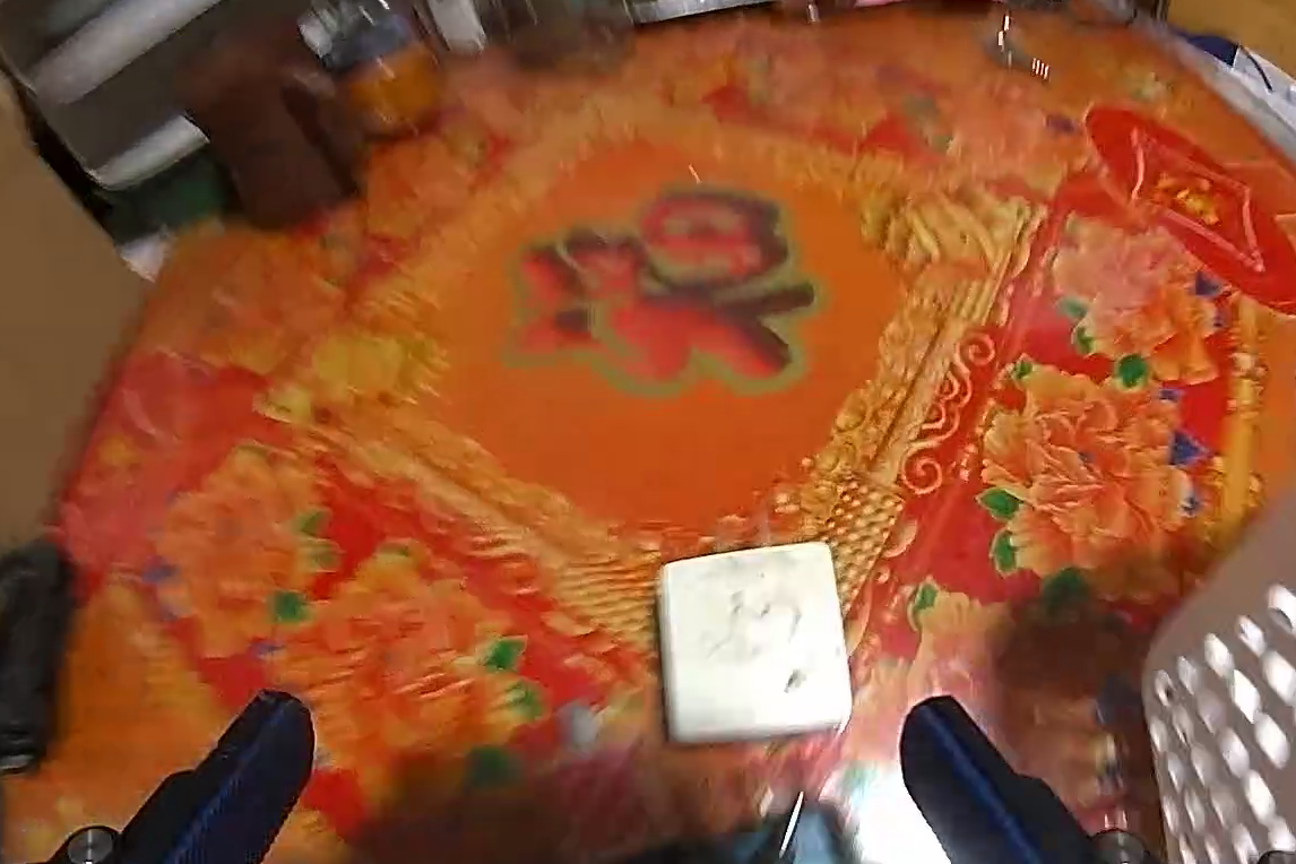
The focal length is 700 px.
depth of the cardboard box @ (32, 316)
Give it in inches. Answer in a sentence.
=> From the viewpoint of this photo, the cardboard box @ (32, 316) is 11.1 in away.
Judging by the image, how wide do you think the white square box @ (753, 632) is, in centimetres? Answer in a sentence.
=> The true width of the white square box @ (753, 632) is 5.1 cm.
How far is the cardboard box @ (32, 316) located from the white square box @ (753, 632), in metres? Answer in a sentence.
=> The straight-line distance between the cardboard box @ (32, 316) and the white square box @ (753, 632) is 0.401 m.
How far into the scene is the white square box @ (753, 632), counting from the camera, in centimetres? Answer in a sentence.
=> In camera coordinates, the white square box @ (753, 632) has a depth of 18.5 cm.
